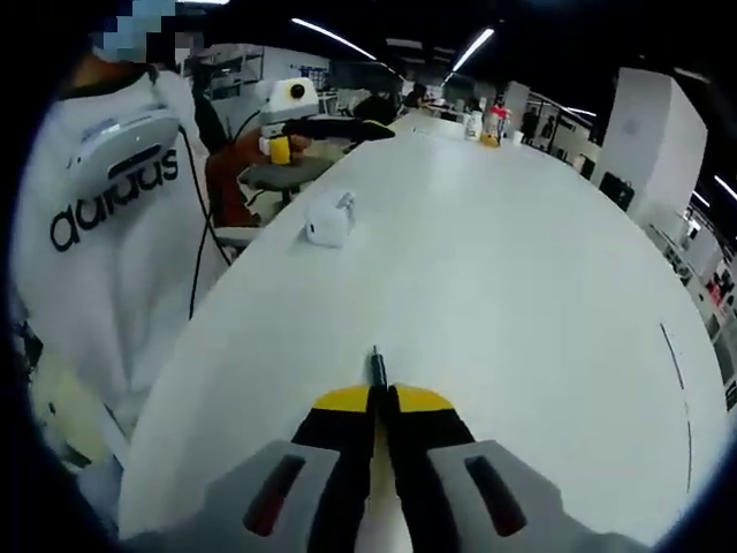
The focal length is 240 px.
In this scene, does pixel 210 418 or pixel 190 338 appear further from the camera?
pixel 190 338

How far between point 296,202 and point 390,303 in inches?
7.37

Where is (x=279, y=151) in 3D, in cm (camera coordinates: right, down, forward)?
(-11.7, -14.8, 23.1)

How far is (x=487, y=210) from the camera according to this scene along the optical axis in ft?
1.07

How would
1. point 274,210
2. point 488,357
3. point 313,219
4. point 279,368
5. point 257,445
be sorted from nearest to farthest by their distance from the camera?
point 257,445 → point 279,368 → point 488,357 → point 313,219 → point 274,210

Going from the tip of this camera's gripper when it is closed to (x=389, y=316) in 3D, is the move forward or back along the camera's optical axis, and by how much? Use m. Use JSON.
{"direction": "forward", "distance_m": 0.043}

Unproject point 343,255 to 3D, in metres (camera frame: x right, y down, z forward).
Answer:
(-0.033, -0.023, 0.212)

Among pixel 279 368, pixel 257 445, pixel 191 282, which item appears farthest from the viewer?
pixel 191 282

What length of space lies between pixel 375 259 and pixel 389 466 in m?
0.16

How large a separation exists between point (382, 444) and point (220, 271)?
1.258 ft

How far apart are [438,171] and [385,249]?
0.958 ft

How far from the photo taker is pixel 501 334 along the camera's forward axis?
167mm

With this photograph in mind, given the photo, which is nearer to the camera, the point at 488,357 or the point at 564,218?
the point at 488,357

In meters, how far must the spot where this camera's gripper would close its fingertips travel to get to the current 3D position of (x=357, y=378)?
0.03

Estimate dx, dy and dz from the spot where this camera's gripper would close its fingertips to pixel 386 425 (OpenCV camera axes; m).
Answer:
(-0.009, 0.023, -0.012)

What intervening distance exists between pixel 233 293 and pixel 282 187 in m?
1.06

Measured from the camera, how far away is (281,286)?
0.18 meters

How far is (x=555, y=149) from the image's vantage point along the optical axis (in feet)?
16.37

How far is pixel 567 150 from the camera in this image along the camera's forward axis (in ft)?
15.56

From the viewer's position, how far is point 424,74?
15.782ft

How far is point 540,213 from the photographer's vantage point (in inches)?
14.36

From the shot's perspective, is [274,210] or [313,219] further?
[274,210]

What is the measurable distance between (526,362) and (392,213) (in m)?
0.21

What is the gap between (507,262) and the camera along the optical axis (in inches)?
9.25

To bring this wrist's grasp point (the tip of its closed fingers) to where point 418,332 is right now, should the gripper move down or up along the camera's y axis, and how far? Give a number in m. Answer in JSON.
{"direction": "up", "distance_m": 0.021}

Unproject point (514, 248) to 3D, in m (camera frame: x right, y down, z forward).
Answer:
(0.158, -0.040, 0.259)

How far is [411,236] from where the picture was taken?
0.25 m
